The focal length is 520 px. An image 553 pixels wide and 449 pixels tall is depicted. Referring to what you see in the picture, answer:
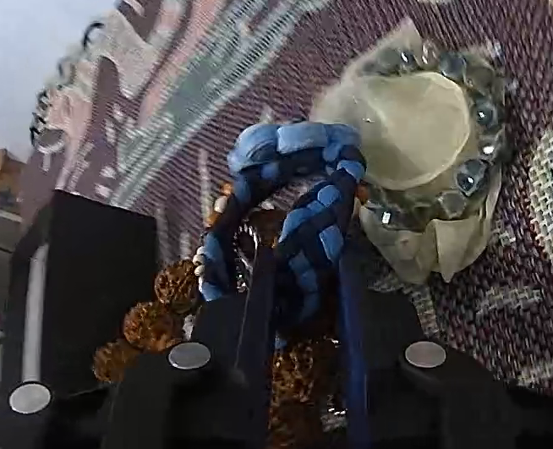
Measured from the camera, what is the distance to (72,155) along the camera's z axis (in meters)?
0.476

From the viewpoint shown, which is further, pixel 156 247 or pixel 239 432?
pixel 156 247

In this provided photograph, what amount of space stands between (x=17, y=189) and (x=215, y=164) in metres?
2.581

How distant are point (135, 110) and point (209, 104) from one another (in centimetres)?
11.7

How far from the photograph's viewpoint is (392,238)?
0.141m

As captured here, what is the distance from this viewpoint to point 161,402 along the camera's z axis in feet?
0.241

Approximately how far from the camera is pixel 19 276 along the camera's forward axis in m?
0.318

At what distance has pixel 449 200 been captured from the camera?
127 mm

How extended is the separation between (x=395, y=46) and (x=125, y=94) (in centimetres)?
28.4

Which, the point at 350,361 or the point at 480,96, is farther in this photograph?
the point at 480,96

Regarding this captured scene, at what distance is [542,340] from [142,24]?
0.381m

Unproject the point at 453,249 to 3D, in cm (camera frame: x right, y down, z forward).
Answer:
(4.5, 0.7, 12.8)

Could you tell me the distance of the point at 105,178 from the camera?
1.246 ft

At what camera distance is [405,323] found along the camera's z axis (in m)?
0.091

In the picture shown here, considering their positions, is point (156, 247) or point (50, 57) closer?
point (156, 247)

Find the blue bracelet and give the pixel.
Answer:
(301, 193)

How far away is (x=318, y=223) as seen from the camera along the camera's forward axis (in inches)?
4.92

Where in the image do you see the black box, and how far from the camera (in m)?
(85,294), 0.239 m

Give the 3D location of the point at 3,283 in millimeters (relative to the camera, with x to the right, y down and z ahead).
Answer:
(-1735, 445, 3006)
